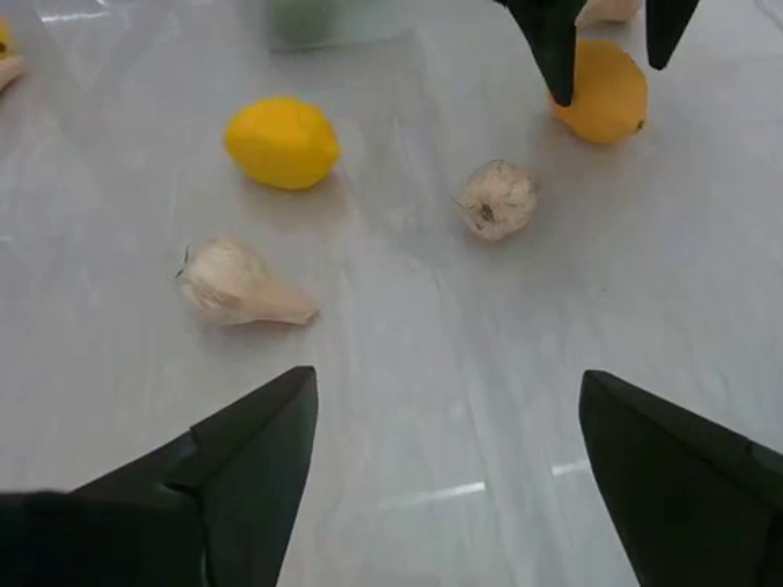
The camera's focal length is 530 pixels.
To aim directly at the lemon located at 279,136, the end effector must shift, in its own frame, up.
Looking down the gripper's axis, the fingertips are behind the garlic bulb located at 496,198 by 0.178 m.
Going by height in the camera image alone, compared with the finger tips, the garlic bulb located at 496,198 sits higher.
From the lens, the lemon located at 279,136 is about 0.290 m away.
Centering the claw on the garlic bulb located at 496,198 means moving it 0.036 m to the right and 0.007 m up.
